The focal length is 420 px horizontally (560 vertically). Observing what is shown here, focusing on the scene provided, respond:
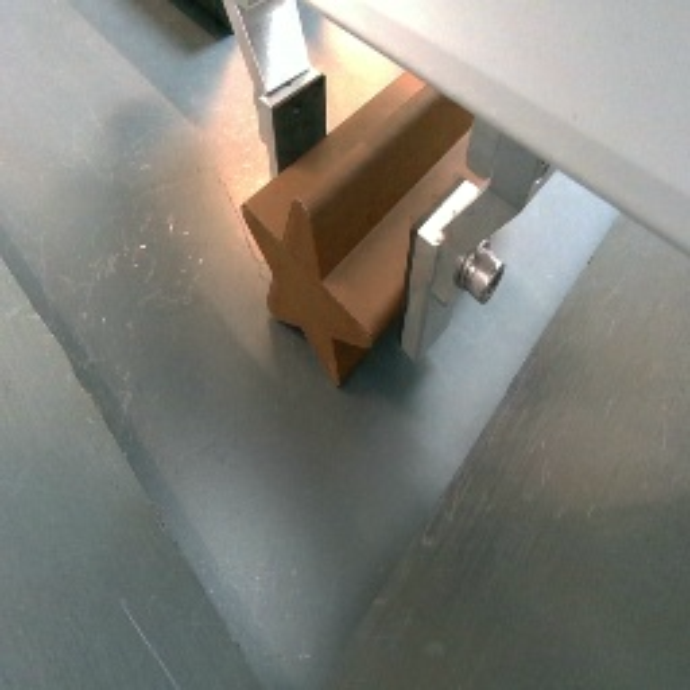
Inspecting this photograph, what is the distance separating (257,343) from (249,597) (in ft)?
0.207

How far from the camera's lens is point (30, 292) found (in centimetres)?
15.4

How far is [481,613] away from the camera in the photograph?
0.289ft

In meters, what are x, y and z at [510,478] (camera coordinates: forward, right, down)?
(0.110, 0.045, 0.026)

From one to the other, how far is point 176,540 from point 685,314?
0.492 ft

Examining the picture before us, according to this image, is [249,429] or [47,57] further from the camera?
[47,57]

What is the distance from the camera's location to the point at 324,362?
0.143 m

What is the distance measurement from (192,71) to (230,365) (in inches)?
5.54

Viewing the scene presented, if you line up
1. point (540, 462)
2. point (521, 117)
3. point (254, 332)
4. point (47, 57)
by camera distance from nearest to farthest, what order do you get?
point (521, 117)
point (540, 462)
point (254, 332)
point (47, 57)

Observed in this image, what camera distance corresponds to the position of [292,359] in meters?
0.148

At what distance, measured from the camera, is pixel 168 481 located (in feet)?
0.416

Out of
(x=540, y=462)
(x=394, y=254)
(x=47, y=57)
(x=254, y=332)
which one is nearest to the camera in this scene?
(x=540, y=462)

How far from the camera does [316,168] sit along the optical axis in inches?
5.46

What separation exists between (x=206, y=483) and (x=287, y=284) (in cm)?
5.4

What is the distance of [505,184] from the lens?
10.4cm

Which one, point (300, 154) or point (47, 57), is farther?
point (47, 57)

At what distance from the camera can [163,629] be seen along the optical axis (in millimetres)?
92

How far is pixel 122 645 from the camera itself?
8.5cm

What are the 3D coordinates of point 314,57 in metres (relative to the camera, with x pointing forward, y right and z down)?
(0.230, -0.013, -0.119)

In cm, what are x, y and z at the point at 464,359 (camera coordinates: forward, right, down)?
(15.1, 4.6, 0.4)

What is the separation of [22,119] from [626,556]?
0.257m

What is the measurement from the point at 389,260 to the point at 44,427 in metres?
0.101

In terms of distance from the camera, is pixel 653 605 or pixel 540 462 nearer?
pixel 653 605
